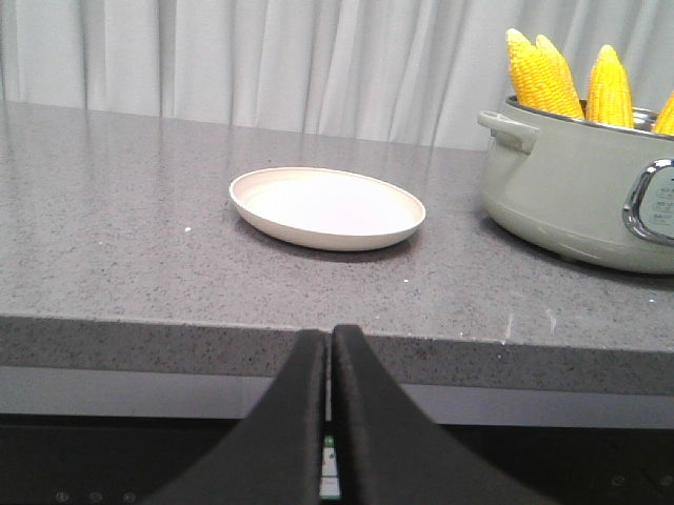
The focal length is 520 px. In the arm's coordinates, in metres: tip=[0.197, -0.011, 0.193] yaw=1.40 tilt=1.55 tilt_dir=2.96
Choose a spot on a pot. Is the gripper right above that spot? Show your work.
Pot: at (581, 188)
Going straight down, the gripper lands: below the image
Gap right in the image ≈ 0.241 m
Gap up in the image ≈ 0.343 m
Image right, in the arm's axes = (cos(yaw), sin(yaw)) = (cos(1.40), sin(1.40)) = (0.170, 0.985)
Image up, in the arm's axes = (-sin(yaw), cos(yaw)) = (-0.985, 0.170)
Move = gap right × image right + gap up × image up = 0.241 × (0.170, 0.985) + 0.343 × (-0.985, 0.170) = (-0.297, 0.296) m
New position = tip + move = (0.197, -0.011) + (-0.297, 0.296) = (-0.100, 0.285) m
Length of the move = √((-0.297)² + 0.296²) = 0.419 m
Lined up (within 0.02 m)? 0.419 ≥ 0.02, so no
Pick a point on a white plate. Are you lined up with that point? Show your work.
White plate: at (326, 209)
Going straight down, the gripper lands: below the image
Gap right in the image ≈ 0.025 m
Gap up in the image ≈ 0.422 m
Image right, in the arm's axes = (cos(yaw), sin(yaw)) = (cos(1.40), sin(1.40)) = (0.170, 0.985)
Image up, in the arm's axes = (-sin(yaw), cos(yaw)) = (-0.985, 0.170)
Move = gap right × image right + gap up × image up = 0.025 × (0.170, 0.985) + 0.422 × (-0.985, 0.170) = (-0.411, 0.096) m
New position = tip + move = (0.197, -0.011) + (-0.411, 0.096) = (-0.214, 0.085) m
Length of the move = √((-0.411)² + 0.096²) = 0.422 m
Lined up (within 0.02 m)? 0.422 ≥ 0.02, so no
